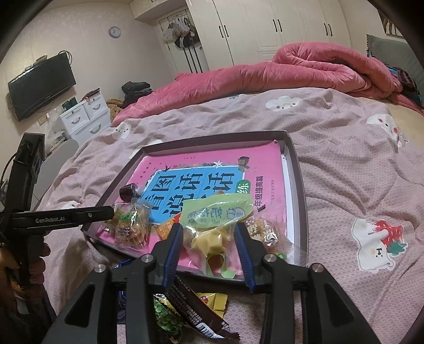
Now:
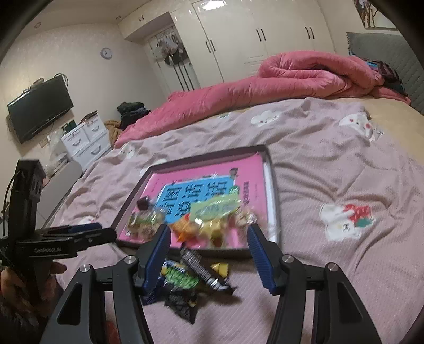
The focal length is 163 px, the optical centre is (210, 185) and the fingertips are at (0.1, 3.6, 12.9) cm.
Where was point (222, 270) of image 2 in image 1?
[218, 303]
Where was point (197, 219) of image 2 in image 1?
[190, 225]
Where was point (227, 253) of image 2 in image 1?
[228, 282]
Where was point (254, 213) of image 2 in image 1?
[274, 228]
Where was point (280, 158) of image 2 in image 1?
[303, 150]
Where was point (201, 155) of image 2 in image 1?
[204, 137]
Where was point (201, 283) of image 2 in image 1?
[187, 324]
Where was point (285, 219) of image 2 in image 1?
[309, 236]
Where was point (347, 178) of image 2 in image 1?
[380, 188]
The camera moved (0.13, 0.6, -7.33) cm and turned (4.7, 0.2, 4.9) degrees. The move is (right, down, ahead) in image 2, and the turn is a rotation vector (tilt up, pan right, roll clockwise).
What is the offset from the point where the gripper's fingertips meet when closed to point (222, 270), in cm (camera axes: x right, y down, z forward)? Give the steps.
Match in image 1: (218, 303)
Lens distortion: too large to triangulate
Depth ≈ 18.0 cm
Right of the camera ≈ 1.5 cm
Down from the camera ≈ 10.4 cm
From the fingertips = (right, down, depth) - fingertips = (1.5, 10.4, 18.0) - (0.1, 3.6, 12.9) = (1.4, 6.8, 5.1) cm
Would closing now pinch that exact spot? no
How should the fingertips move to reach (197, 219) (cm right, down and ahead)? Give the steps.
Match in image 1: (190, 225)
Lens distortion: small
With the camera's turn undone = (190, 225) rotated by (-4.7, -0.2, -4.9) degrees = (193, 241)
Disparity in y = 241 - 219 = 22 px
Pixels from centre = 241 - 185 = 56 px
Depth = (focal length · move down - pixels from centre · move ahead) / disparity = (163 · 0.6 - 56 · (-7.33)) / 22 = (97.8 - (-410.48)) / 22 = 508.28 / 22 = 23.1 cm
Right of the camera = (x - centre x) · depth / focal length = (197 - 210) · 23.1 / 163 = -1.8 cm
Down from the camera = (y - centre y) · depth / focal length = (219 - 185) · 23.1 / 163 = 4.8 cm
From the fingertips = (right, down, depth) - fingertips = (-1.8, 4.8, 23.1) - (0.1, 3.6, 12.9) = (-1.9, 1.2, 10.2) cm
Would closing now pinch that exact spot? no
